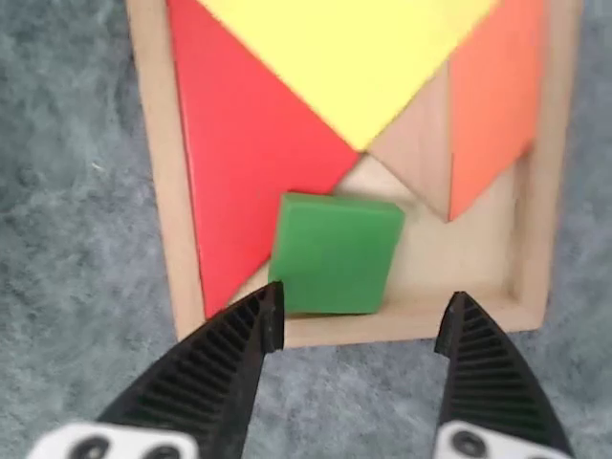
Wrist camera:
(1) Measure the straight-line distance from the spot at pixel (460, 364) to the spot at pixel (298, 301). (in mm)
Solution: 56 millimetres
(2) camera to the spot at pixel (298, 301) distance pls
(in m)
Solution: 0.135 metres
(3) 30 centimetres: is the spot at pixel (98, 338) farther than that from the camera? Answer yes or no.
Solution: no
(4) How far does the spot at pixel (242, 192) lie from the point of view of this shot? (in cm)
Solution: 12.8 centimetres
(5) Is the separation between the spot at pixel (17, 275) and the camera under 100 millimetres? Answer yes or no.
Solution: no
